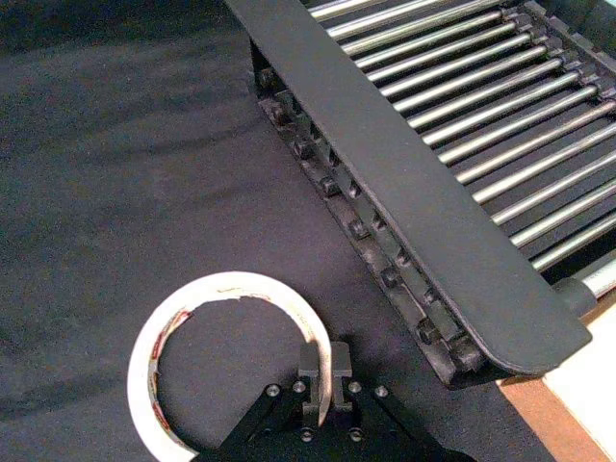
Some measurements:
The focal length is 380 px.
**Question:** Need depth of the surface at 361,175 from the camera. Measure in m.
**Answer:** Roughly 0.132m from the viewpoint.

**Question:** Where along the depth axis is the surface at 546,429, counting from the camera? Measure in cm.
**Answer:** It's roughly 16.5cm from the lens.

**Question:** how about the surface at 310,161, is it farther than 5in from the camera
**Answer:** yes

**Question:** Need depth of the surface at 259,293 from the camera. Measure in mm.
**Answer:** Depth: 195mm.

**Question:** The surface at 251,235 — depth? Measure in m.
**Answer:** The depth is 0.215m.

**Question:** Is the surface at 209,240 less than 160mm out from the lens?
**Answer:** no

